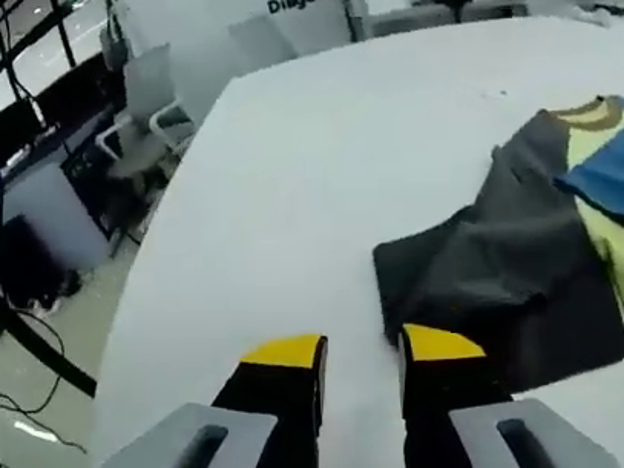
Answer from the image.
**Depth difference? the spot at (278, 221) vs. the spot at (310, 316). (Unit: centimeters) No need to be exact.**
9

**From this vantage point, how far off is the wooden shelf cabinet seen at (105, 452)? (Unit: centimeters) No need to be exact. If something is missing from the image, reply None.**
None

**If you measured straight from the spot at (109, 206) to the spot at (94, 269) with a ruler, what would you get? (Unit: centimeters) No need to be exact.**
41

